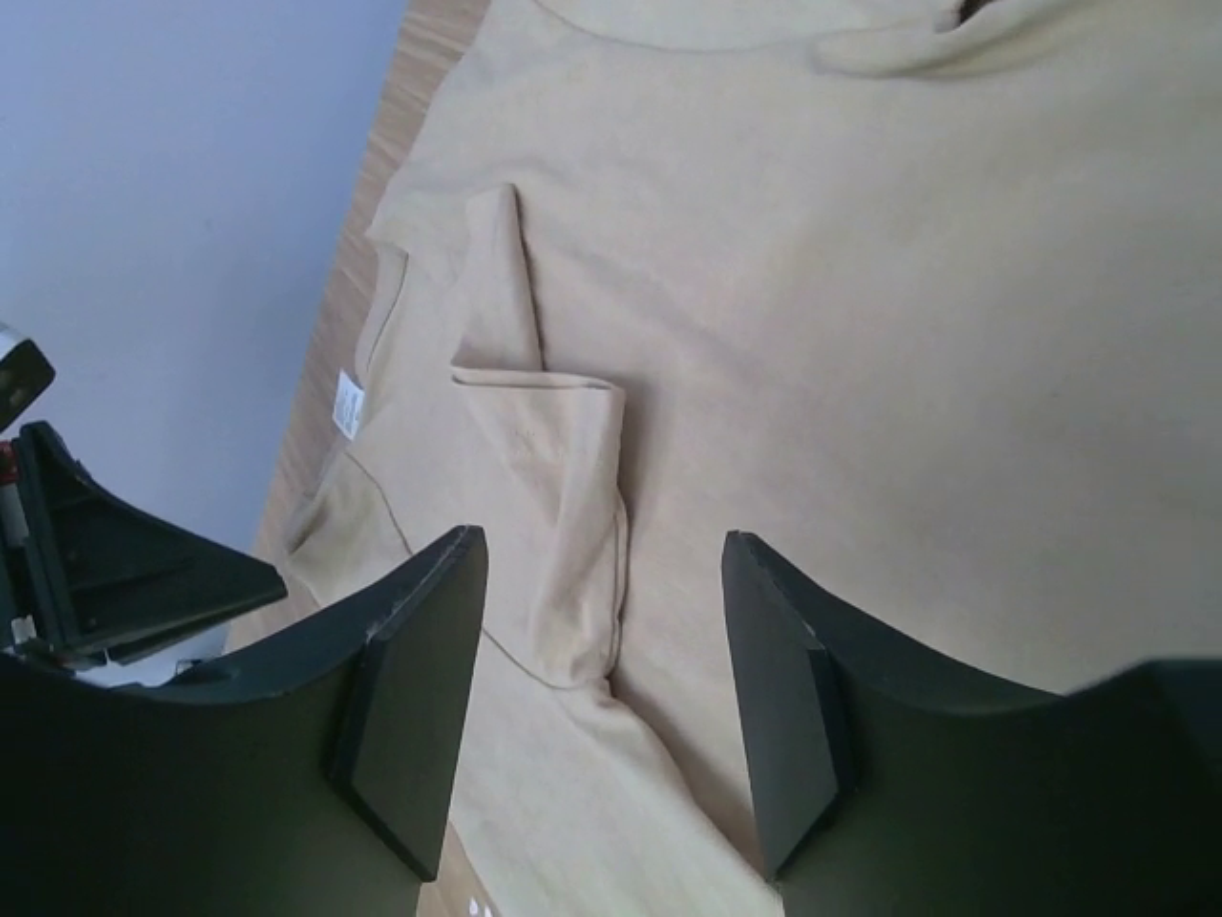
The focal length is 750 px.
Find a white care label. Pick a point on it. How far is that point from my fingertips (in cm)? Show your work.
Where the fingertips would meet: at (599, 548), depth: about 14.9 cm
White care label: at (350, 396), depth: about 40.1 cm
Ahead = object depth - fingertip depth = 40.1 - 14.9 = 25.2 cm
Right of the fingertips: about -13.9 cm
Down from the fingertips: about -5.1 cm
Total distance = sqrt(ahead^2 + right^2 + down^2) = sqrt(25.2^2 + (-13.9)^2 + (-5.1)^2) = 29.2 cm
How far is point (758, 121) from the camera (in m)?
0.213
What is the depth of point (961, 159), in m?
0.168
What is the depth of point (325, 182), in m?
0.489
